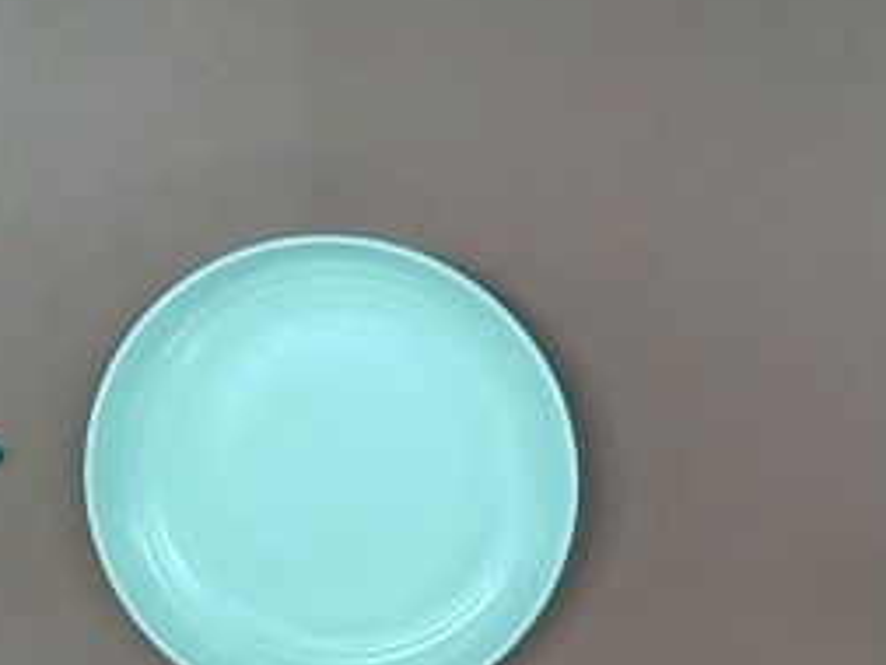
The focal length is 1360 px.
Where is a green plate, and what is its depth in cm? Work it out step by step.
Position in the image: (330, 481)
Endpoints: (85, 479), (583, 479)
Apparent span = 583 − 85 = 498 px
Physical span ≈ 20.1 cm
Distance = focal length × physical span ÷ apparent span = 1360 × 20.1 ÷ 498 = 54.9 cm
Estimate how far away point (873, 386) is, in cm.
55.9
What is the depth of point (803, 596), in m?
0.57
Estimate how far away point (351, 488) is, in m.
0.56
